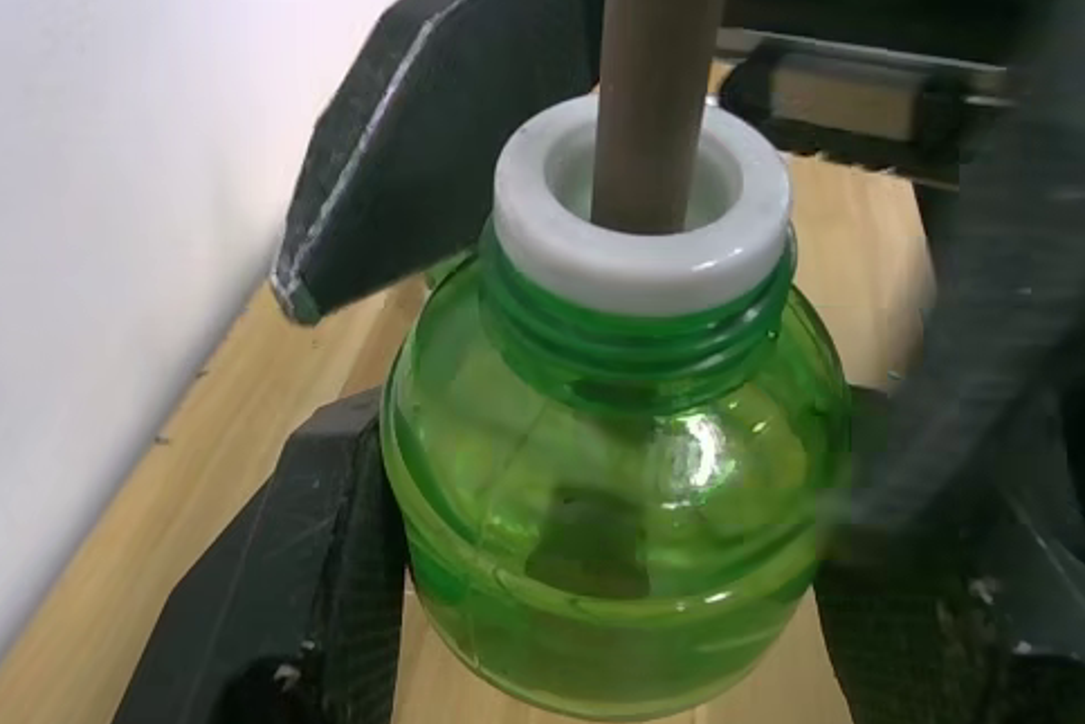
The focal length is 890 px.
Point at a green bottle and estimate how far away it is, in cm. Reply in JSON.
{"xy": [614, 410], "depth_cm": 6.4}
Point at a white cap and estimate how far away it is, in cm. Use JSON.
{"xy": [605, 270], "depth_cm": 5.7}
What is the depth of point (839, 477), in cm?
7.1
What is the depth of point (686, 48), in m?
0.054
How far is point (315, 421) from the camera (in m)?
0.078
